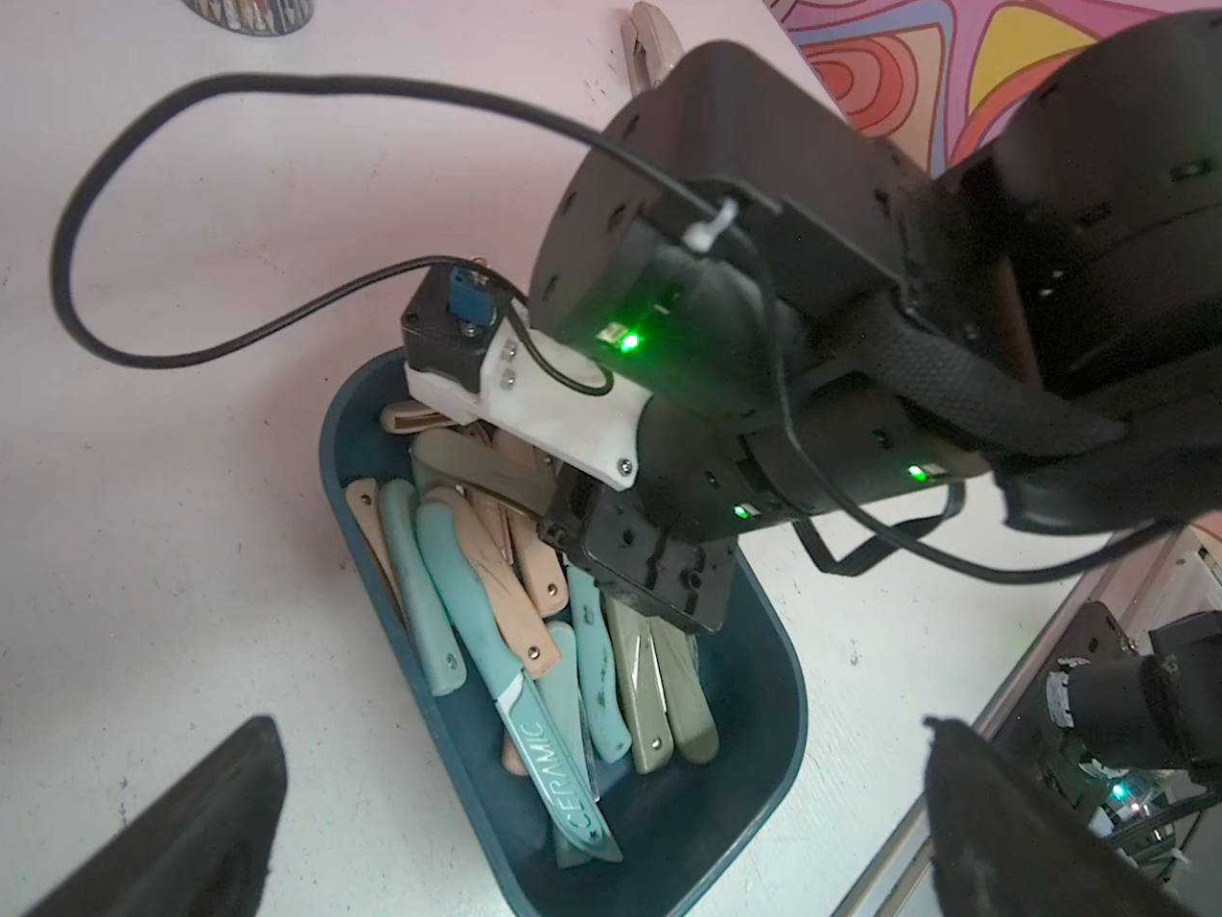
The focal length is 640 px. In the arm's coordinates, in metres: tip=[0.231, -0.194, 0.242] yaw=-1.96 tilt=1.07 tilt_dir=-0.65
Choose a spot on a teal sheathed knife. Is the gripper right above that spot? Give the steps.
Teal sheathed knife: pixel (564, 788)
Going straight down, the gripper lands at: (369, 784)
Gap right in the image ≈ 0.082 m
Gap up in the image ≈ -0.001 m
Image right, in the arm's axes = (cos(yaw), sin(yaw)) = (cos(-1.96), sin(-1.96)) = (-0.379, -0.925)
Image up, in the arm's axes = (-sin(yaw), cos(yaw)) = (0.925, -0.379)
Move = gap right * image right + gap up * image up = 0.082 * (-0.379, -0.925) + (-0.001) * (0.925, -0.379) = (-0.032, -0.075) m
Goal = tip + move = (0.231, -0.194) + (-0.032, -0.075) = (0.199, -0.269) m
Distance to move = sqrt((-0.032)^2 + (-0.075)^2) = 0.082 m
Lined up (within 0.02 m)? 0.082 >= 0.02, so no
